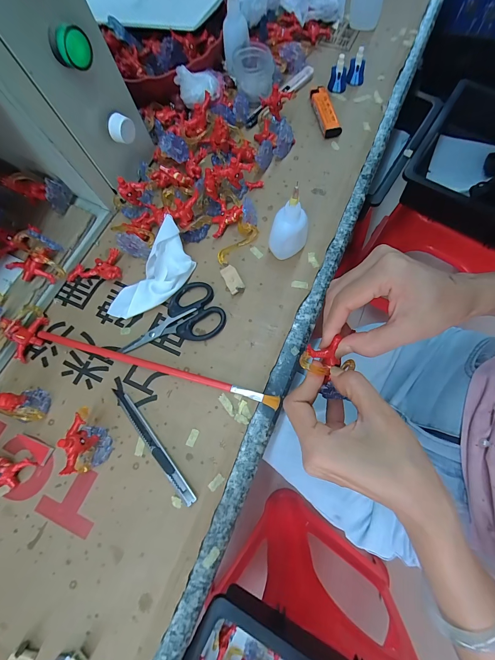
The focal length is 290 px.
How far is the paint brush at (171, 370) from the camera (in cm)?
29.7
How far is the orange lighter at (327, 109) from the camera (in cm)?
38.6
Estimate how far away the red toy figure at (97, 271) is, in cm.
33.5
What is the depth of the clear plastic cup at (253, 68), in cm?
39.0
